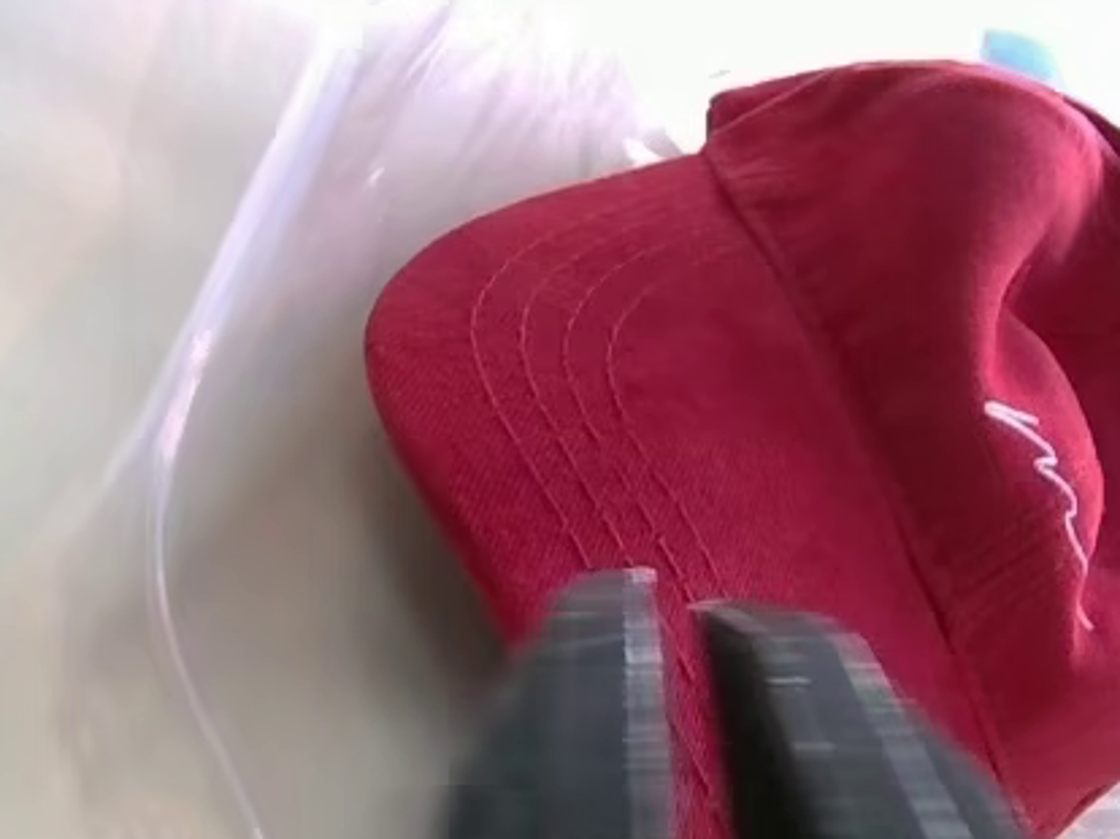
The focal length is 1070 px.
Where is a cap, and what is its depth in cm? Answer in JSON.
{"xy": [902, 364], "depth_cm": 19.1}
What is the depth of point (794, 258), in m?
0.203
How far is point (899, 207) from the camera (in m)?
0.201
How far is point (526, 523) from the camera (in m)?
0.161
